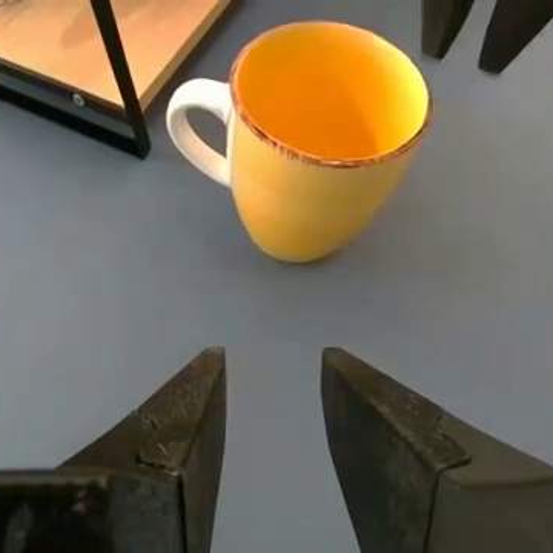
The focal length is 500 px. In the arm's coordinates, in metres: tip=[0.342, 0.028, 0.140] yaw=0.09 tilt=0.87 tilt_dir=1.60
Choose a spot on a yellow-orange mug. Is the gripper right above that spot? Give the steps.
Yellow-orange mug: at (326, 139)
Spot straight below the gripper: (231, 475)
Gap right in the image ≈ 0.042 m
Gap up in the image ≈ 0.147 m
Image right, in the arm's axes = (cos(yaw), sin(yaw)) = (cos(0.09), sin(0.09)) = (0.996, 0.090)
Image up, in the arm's axes = (-sin(yaw), cos(yaw)) = (-0.090, 0.996)
Move = gap right · image right + gap up · image up = 0.042 · (0.996, 0.090) + 0.147 · (-0.090, 0.996) = (0.029, 0.150) m
Target = tip + move = (0.342, 0.028) + (0.029, 0.150) = (0.371, 0.178) m
Length of the move = √(0.029² + 0.150²) = 0.153 m
Lined up (within 0.02 m)? 0.153 ≥ 0.02, so no
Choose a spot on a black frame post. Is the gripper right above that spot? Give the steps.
Black frame post: at (119, 77)
Spot straight below the gripper: (231, 475)
Gap right in the image ≈ -0.065 m
Gap up in the image ≈ 0.192 m
Image right, in the arm's axes = (cos(yaw), sin(yaw)) = (cos(0.09), sin(0.09)) = (0.996, 0.090)
Image up, in the arm's axes = (-sin(yaw), cos(yaw)) = (-0.090, 0.996)
Move = gap right · image right + gap up · image up = -0.065 · (0.996, 0.090) + 0.192 · (-0.090, 0.996) = (-0.082, 0.185) m
Target = tip + move = (0.342, 0.028) + (-0.082, 0.185) = (0.260, 0.213) m
Length of the move = √((-0.082)² + 0.185²) = 0.202 m
Lined up (within 0.02 m)? 0.202 ≥ 0.02, so no
